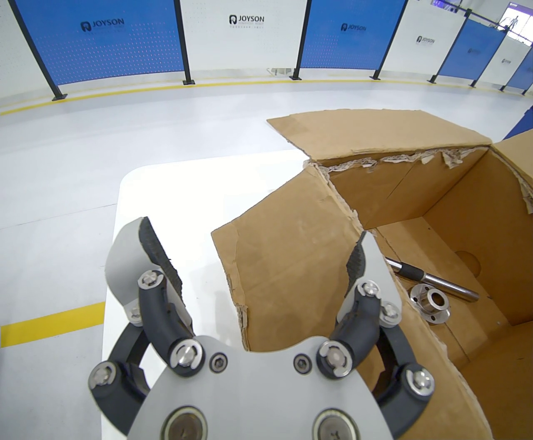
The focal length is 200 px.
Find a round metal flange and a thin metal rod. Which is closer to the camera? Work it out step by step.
Round metal flange: at (431, 302), depth: about 24.9 cm
Thin metal rod: at (433, 281), depth: about 27.6 cm
Depths: 24.9 < 27.6
Closer: round metal flange
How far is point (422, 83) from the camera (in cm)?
317.5
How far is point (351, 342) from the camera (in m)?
0.063
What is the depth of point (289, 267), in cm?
13.4
